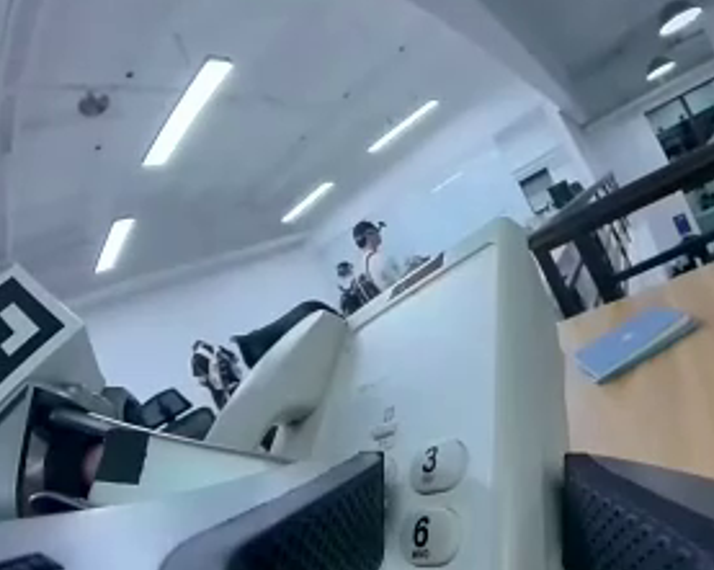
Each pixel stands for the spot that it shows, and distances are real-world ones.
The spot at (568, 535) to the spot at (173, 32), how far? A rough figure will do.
~3.7 meters
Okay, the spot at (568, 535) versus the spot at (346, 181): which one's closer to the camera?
the spot at (568, 535)
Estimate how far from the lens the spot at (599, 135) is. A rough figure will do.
~5.1 meters
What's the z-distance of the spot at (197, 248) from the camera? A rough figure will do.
~5.9 meters
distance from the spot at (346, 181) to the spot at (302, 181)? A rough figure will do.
~0.7 meters
